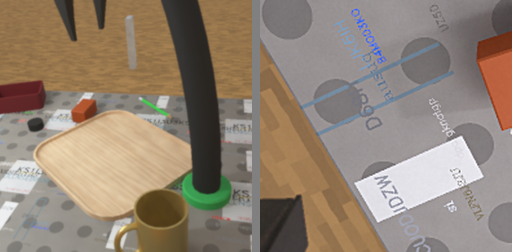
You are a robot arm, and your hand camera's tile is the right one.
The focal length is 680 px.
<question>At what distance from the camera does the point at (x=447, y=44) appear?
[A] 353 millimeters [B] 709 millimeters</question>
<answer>A</answer>
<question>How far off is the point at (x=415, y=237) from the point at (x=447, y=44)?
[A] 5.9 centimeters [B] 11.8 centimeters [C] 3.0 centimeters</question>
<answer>B</answer>
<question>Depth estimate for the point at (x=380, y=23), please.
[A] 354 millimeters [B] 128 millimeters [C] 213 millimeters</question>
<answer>A</answer>
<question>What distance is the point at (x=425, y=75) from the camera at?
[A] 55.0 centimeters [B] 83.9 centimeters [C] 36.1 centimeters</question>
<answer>C</answer>
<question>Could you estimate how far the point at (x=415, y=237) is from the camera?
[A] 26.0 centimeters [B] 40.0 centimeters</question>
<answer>B</answer>
